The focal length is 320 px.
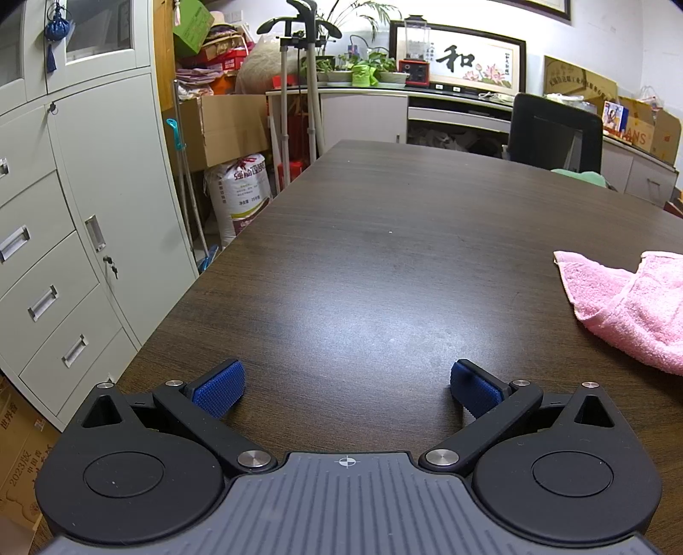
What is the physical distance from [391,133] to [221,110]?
31.38 inches

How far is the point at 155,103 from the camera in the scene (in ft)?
2.514

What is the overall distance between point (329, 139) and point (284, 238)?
1.378m

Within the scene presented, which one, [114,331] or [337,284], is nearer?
[337,284]

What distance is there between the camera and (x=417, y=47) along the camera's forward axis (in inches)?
54.41

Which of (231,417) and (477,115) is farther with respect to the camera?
(477,115)

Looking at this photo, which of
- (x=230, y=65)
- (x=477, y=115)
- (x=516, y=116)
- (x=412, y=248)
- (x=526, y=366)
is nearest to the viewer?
(x=526, y=366)

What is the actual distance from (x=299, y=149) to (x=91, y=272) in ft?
3.957

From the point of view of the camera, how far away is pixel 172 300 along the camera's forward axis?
1.067 meters

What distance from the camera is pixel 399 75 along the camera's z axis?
1342mm

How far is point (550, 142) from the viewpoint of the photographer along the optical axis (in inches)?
41.93

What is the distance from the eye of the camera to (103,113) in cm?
58.7

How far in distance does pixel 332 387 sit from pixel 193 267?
119.7cm

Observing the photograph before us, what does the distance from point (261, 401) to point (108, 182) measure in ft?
3.033

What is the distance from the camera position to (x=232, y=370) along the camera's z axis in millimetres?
124

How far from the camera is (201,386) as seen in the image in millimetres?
101

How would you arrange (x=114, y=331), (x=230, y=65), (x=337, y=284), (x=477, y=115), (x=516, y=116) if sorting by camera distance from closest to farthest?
(x=337, y=284) < (x=114, y=331) < (x=516, y=116) < (x=477, y=115) < (x=230, y=65)

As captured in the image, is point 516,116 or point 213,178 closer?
point 516,116

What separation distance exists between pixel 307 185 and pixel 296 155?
4.464ft

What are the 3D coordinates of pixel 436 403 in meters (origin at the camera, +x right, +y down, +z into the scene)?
(0.042, 0.056, 0.145)

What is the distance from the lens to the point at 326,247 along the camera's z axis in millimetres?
255

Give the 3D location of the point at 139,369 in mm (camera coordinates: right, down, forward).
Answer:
(-126, 48, 156)

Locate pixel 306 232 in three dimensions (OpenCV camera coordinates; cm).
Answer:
(-3.9, -4.9, 27.6)
